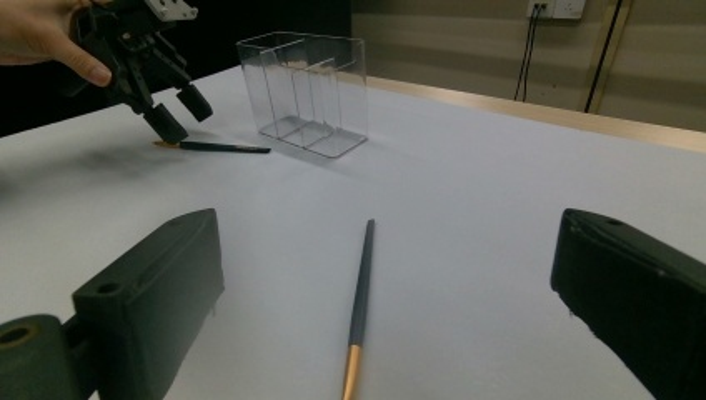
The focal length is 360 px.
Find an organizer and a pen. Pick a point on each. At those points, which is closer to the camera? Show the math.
Organizer: at (305, 94), depth ≈ 33.4 cm
Pen: at (358, 315), depth ≈ 20.2 cm
Depths: 20.2 < 33.4
Answer: pen
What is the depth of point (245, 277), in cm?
23.8
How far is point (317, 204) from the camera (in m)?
0.299
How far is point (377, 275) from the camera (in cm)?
23.1
